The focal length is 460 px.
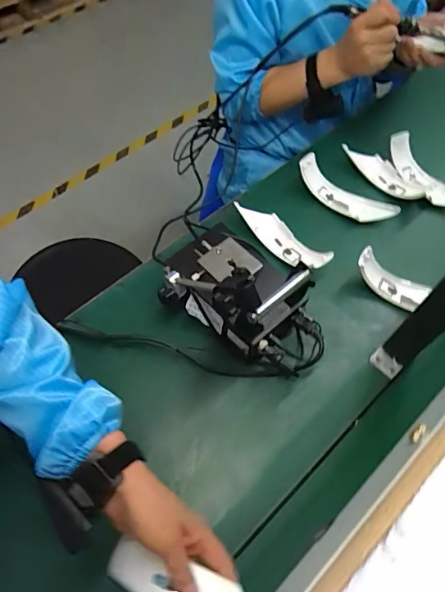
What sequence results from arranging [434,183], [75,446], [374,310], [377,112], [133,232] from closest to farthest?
[75,446]
[374,310]
[434,183]
[377,112]
[133,232]

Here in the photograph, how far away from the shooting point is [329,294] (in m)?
0.730

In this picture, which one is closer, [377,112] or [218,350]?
[218,350]

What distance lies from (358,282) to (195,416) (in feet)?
1.114

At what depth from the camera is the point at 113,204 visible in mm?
1819

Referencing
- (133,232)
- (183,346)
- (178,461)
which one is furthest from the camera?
(133,232)

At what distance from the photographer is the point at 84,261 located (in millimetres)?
1026

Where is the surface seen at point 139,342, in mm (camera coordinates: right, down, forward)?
(-119, 67, 645)

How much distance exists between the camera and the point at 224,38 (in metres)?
0.855

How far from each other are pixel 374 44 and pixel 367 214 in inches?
10.38

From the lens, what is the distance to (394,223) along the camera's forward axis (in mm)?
811

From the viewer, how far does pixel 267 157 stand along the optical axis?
1045 mm

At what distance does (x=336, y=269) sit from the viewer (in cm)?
74.0

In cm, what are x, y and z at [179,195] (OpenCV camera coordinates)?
(-17.3, -39.7, 180.3)

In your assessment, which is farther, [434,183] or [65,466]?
[434,183]

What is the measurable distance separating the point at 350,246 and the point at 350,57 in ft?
1.022

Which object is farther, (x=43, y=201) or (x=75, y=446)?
(x=43, y=201)

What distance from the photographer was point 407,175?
87.2 centimetres

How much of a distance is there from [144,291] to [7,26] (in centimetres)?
236.5

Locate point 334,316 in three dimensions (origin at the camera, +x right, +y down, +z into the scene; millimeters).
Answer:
(173, 32, 710)

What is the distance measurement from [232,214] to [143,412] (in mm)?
361

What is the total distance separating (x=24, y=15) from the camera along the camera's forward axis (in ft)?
7.723

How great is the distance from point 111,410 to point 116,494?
72mm
